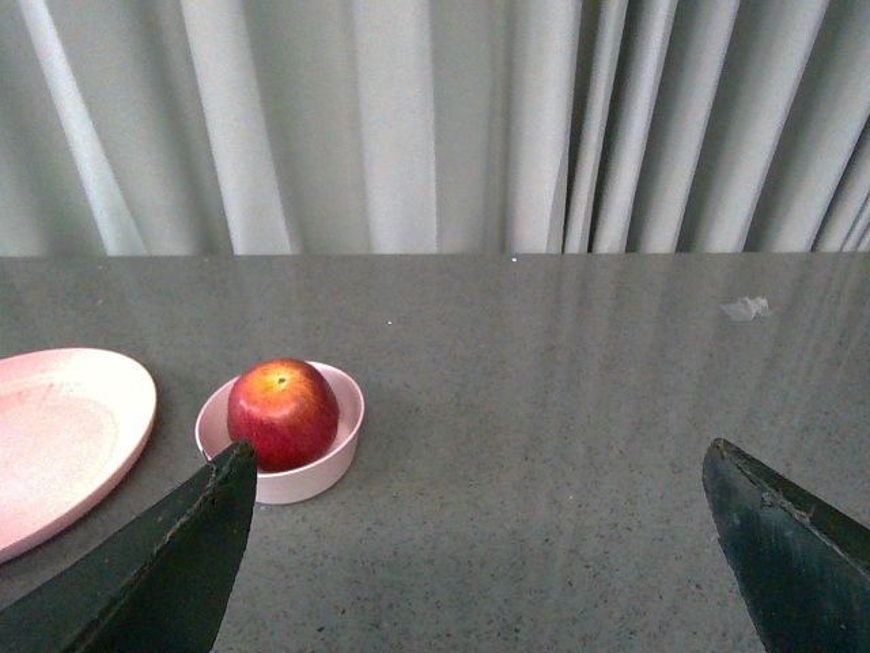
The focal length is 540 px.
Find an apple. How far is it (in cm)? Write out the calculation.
Pixel: (282, 407)
Endpoints: (244, 373), (323, 455)
Apparent size = sqrt((323 - 244)**2 + (455 - 373)**2) = 114 px
Actual size ~ 8.0 cm
Depth = focal length * actual size / apparent size = 540 * 8.0 / 114 = 37.9 cm
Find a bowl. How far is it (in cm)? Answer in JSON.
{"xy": [291, 486], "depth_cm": 35.3}
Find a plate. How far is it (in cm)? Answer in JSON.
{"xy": [76, 407], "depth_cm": 45.2}
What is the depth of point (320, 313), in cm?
58.8
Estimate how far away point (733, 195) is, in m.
0.653
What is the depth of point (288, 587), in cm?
32.2
